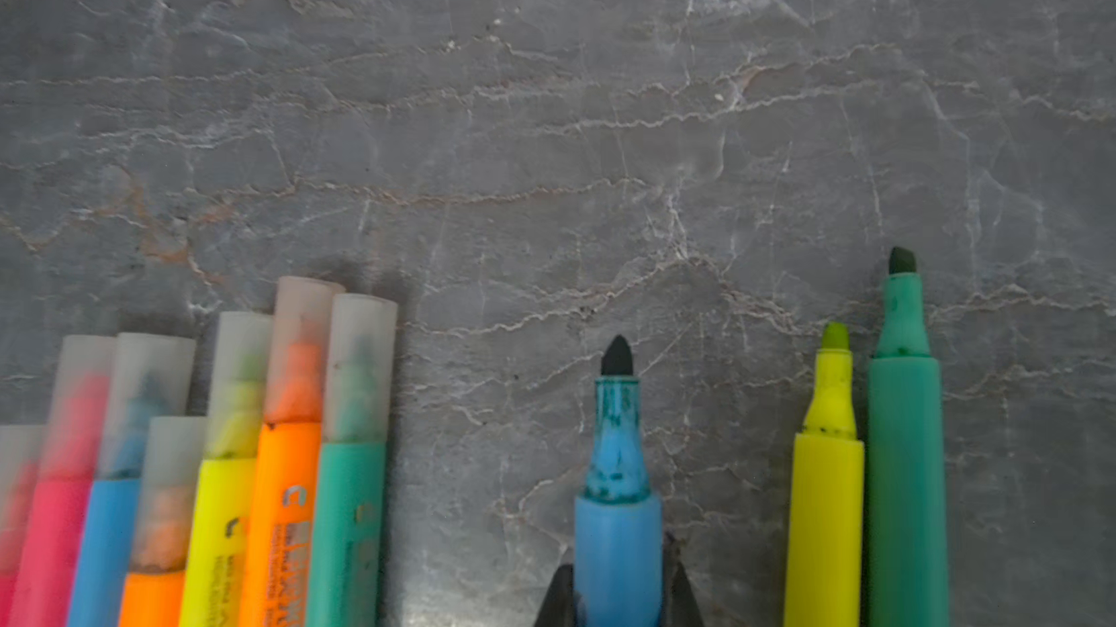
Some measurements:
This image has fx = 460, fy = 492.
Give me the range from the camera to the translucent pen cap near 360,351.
approximately 11.7 centimetres

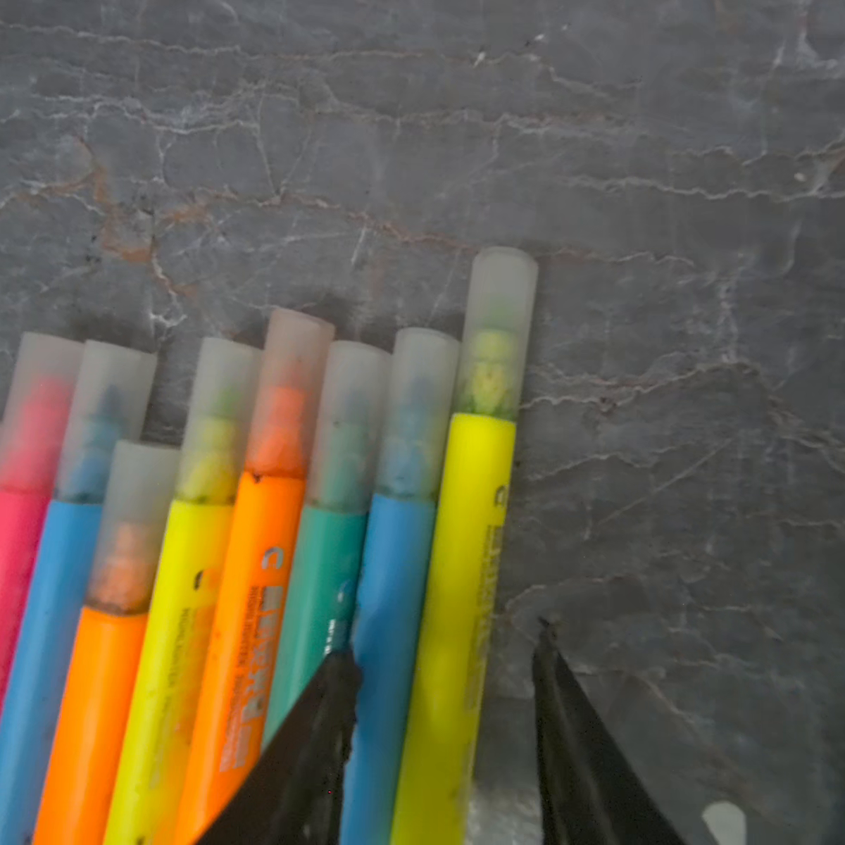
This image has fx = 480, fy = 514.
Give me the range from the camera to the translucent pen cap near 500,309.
approximately 10.9 centimetres

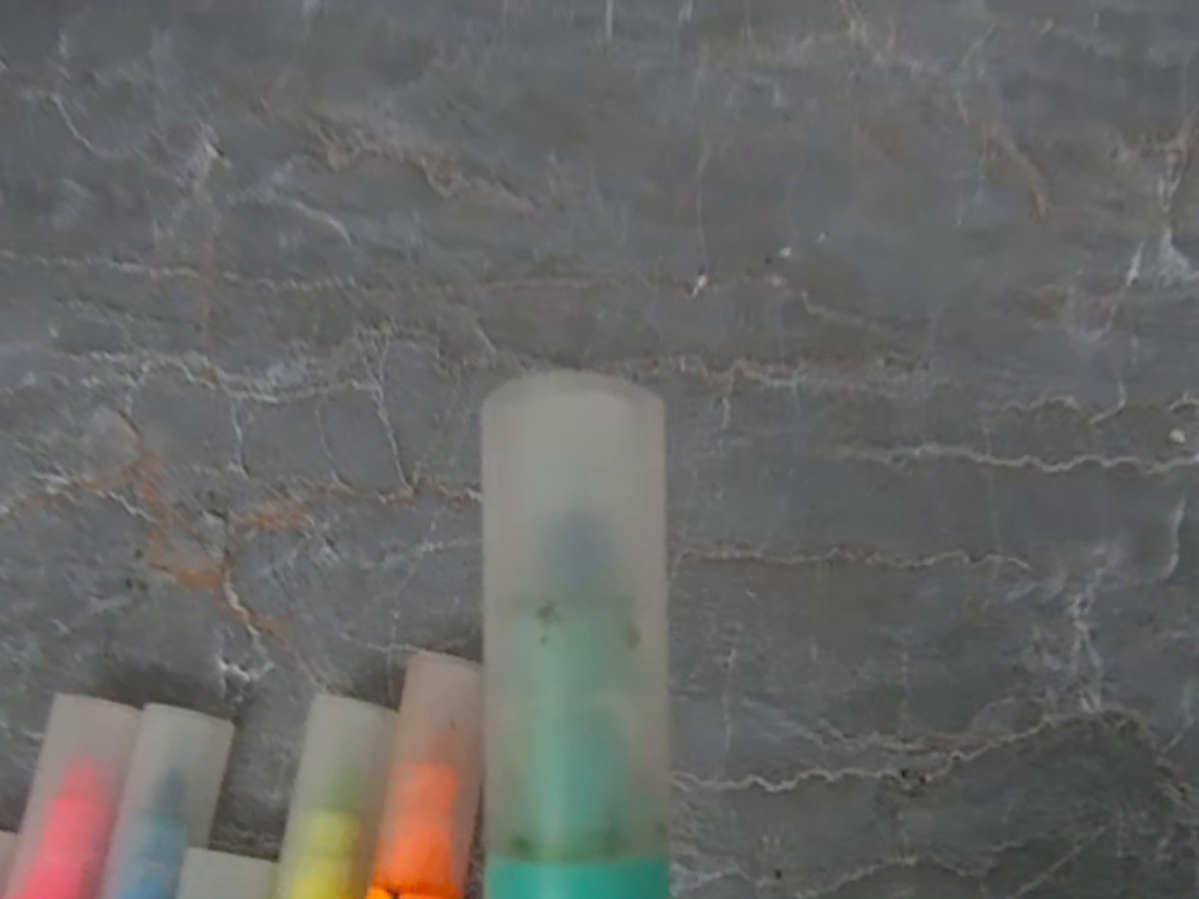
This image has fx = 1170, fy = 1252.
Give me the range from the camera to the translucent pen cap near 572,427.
approximately 9.3 centimetres

